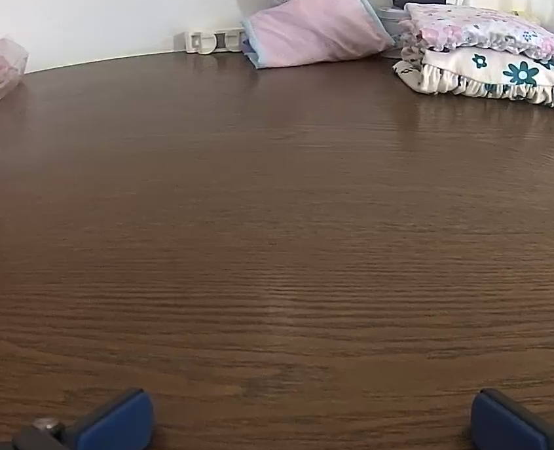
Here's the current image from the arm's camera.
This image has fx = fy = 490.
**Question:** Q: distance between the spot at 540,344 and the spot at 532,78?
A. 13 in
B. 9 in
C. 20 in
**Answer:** A

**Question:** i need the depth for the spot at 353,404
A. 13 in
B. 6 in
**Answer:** B

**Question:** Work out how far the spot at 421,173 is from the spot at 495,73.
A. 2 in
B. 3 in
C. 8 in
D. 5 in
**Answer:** C

